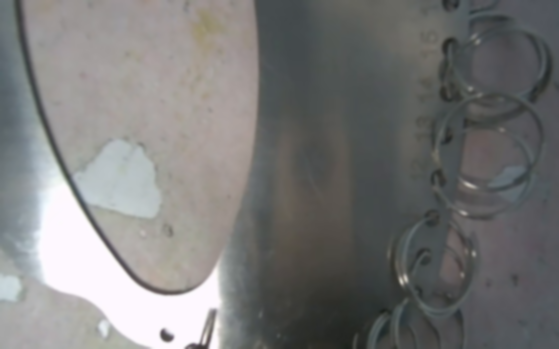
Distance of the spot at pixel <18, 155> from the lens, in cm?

It's about 9.3 centimeters away.

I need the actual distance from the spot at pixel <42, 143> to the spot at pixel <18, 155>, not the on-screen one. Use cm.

I get 0.6 centimeters.

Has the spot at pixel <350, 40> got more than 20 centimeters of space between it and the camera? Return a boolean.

False

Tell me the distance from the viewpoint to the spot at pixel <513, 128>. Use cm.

Roughly 8.5 centimeters.

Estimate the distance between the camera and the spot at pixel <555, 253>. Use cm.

Roughly 8.5 centimeters from the viewpoint.

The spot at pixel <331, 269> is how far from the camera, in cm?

8.9 centimeters from the camera.

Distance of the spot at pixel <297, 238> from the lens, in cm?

Estimated at 8.9 centimeters.

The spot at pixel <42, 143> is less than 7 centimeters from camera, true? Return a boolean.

False

